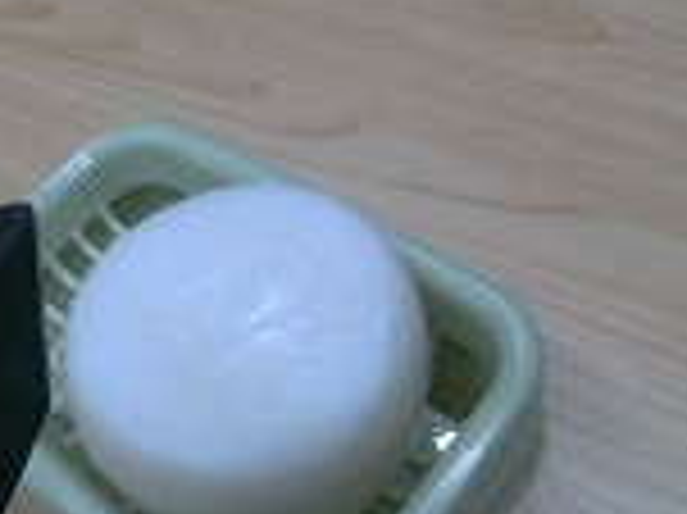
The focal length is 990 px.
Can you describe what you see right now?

A round white bar of soap sits in a pale green slotted dish on a light wood-grain surface, with a dark object at the left edge.

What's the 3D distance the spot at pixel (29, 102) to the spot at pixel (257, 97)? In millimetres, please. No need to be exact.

70 mm

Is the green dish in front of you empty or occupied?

Occupied

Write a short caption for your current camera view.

A round white soap resting in a pale green soap dish.

